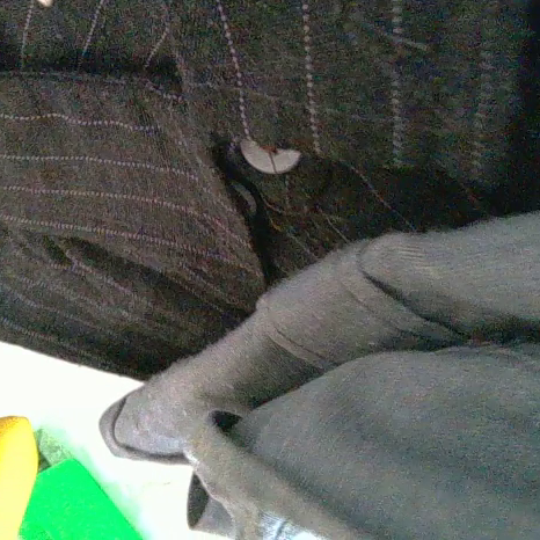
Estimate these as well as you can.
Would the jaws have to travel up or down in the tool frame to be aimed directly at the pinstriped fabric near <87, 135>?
up
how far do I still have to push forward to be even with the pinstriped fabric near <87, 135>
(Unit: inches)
1.3
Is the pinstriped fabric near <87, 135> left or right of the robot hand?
left
